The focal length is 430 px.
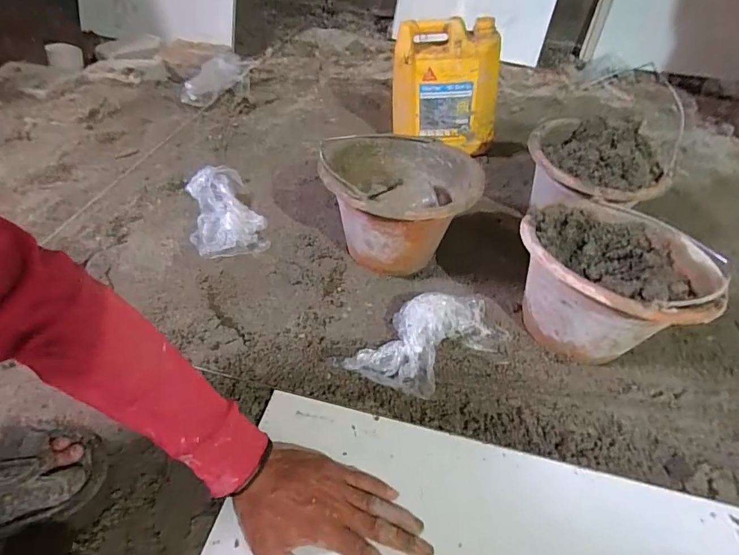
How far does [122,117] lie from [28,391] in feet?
2.488

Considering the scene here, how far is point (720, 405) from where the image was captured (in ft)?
1.915

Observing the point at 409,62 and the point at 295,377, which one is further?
the point at 409,62

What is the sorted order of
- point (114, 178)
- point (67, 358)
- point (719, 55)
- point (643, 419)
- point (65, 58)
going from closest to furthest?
point (67, 358) → point (643, 419) → point (114, 178) → point (65, 58) → point (719, 55)

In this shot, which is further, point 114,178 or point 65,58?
point 65,58

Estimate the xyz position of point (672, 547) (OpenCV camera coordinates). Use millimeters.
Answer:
(308, 274, 432)

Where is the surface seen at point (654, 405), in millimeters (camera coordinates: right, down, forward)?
(394, 177, 589)

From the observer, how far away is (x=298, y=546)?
1.284 ft

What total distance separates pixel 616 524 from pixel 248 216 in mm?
716

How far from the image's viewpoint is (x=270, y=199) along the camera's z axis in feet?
2.938

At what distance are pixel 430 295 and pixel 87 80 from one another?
117.7cm

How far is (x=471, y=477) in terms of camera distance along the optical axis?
0.465 meters

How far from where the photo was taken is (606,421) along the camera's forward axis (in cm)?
56.3

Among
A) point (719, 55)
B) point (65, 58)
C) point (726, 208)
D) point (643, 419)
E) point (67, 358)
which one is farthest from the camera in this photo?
point (719, 55)

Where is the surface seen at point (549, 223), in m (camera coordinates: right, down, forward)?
(0.255, -0.076, 0.602)

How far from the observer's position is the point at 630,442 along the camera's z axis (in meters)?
0.538

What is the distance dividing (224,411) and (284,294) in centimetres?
31.7

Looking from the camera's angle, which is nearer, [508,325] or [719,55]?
[508,325]

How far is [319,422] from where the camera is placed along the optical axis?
19.63 inches

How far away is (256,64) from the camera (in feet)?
4.544

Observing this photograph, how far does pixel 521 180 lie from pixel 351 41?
3.722ft

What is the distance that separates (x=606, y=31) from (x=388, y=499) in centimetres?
213.3

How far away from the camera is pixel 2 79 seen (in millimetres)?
1103
